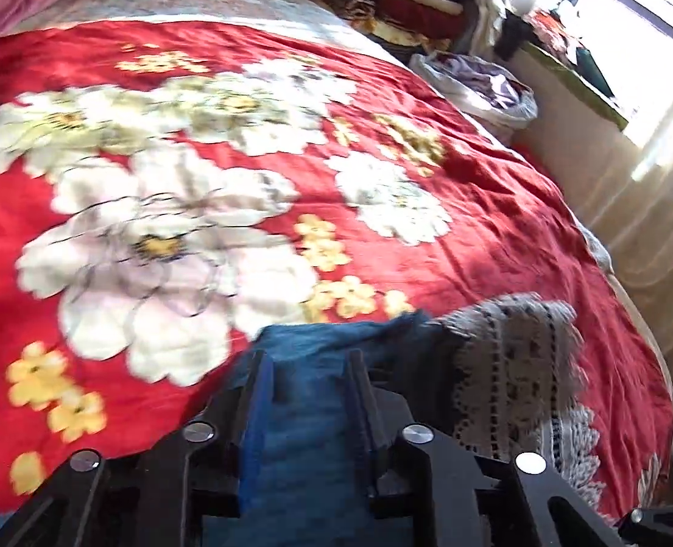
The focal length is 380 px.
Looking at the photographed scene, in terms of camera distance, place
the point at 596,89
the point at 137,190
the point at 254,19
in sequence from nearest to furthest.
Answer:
the point at 137,190
the point at 254,19
the point at 596,89

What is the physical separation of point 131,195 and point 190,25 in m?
0.431

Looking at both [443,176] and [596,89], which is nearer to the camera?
[443,176]

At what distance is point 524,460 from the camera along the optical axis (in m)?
0.066

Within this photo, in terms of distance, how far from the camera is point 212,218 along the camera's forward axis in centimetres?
20.5

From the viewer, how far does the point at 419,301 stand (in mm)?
234

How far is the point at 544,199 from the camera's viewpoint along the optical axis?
0.402 metres

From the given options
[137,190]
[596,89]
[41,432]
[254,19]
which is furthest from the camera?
[596,89]

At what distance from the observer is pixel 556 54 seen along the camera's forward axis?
4.738ft

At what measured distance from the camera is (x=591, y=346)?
0.284 metres

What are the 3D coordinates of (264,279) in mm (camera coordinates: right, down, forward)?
(-38, 3, 195)

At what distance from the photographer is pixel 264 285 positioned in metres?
0.193

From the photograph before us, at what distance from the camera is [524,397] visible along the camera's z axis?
0.446 feet

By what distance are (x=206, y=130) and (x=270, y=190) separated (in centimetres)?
7.9

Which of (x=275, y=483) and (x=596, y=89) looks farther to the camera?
(x=596, y=89)

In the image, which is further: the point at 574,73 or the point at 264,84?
the point at 574,73

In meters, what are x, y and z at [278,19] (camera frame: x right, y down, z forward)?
(-0.117, -0.568, 0.691)

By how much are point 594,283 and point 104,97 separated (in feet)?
1.753

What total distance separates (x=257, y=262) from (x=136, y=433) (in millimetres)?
109

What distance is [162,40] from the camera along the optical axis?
1.259 ft

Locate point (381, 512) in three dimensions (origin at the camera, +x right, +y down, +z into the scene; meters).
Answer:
(0.010, 0.048, 0.065)

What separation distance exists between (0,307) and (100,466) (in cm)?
12.4

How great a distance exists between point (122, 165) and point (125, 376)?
136mm
